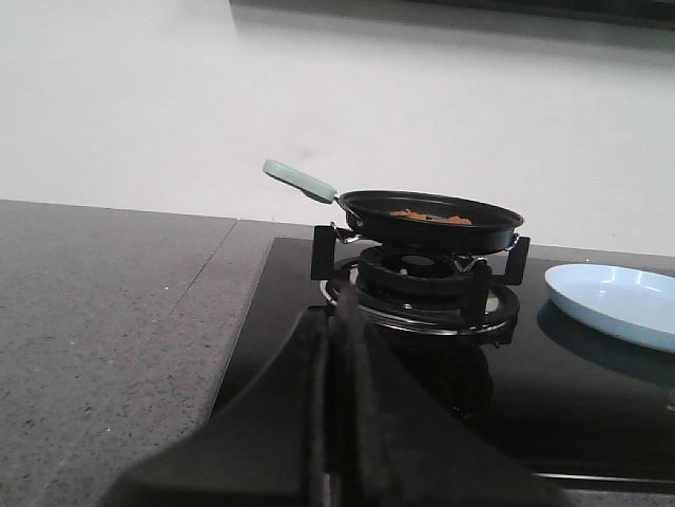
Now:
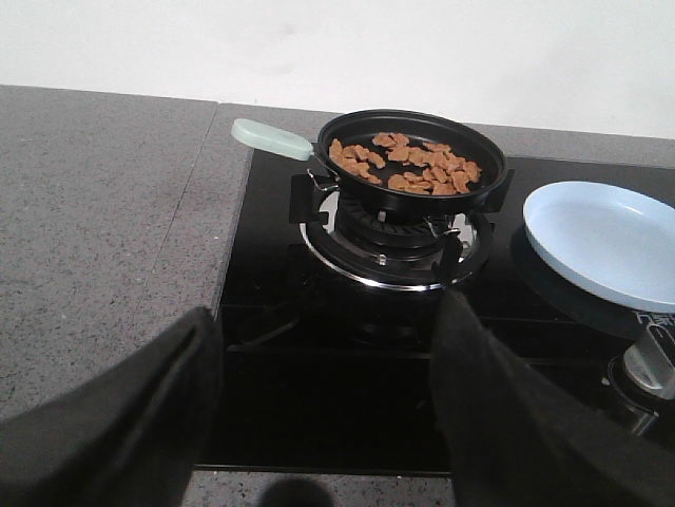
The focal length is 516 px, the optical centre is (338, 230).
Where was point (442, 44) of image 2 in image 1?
[444, 166]
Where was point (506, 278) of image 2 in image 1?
[539, 333]
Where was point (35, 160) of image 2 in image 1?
[59, 243]
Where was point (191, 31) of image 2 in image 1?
[219, 153]
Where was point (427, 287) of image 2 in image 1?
[457, 332]
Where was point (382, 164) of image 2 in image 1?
hidden
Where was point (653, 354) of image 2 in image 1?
out of view
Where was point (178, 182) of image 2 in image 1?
[198, 261]
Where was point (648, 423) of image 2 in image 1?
out of view
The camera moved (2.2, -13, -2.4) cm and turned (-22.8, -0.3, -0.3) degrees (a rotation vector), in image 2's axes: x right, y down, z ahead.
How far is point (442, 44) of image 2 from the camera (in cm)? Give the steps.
Same point in image 1: (444, 166)
Lens distortion: small
Without the rotation = (444, 166) rotated by (22.8, 0.3, 0.3) degrees = (463, -66)
Shift in y = -66 - 44 = -110 px
Pixels from centre = -66 - 230 = -296 px
Depth = (focal length * move down - pixels from centre * move ahead) / shift = (516 * (-13) - (-296) * (-2.4)) / (-110) = (-6708 - 710.4) / (-110) = -7418.4 / (-110) = 67.4 cm
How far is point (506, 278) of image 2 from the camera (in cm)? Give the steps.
Same point in image 1: (539, 333)
Lens distortion: small
Without the rotation = (539, 333) rotated by (22.8, 0.3, 0.3) degrees = (542, 126)
Shift in y = 126 - 278 = -152 px
Pixels from centre = 126 - 230 = -104 px
Depth = (focal length * move down - pixels from centre * move ahead) / shift = (516 * (-13) - (-104) * (-2.4)) / (-152) = (-6708 - 249.6) / (-152) = -6957.6 / (-152) = 45.8 cm
